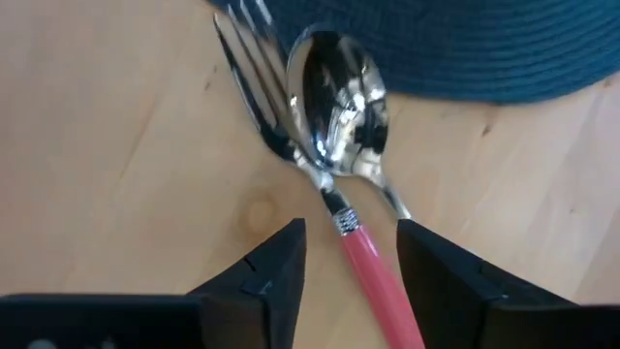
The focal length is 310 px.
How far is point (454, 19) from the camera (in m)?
0.155
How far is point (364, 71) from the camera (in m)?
0.131
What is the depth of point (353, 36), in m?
0.143
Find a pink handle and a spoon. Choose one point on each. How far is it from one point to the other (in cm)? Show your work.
Pink handle: at (384, 291), depth ≈ 14.4 cm
Spoon: at (334, 81), depth ≈ 13.0 cm
Difference across the image ≈ 9.5 cm
Depth difference = 14.4 - 13.0 = 1.4 cm
Total distance = √(difference across the image² + depth difference²) = √(9.5² + 1.4²) = 9.6 cm
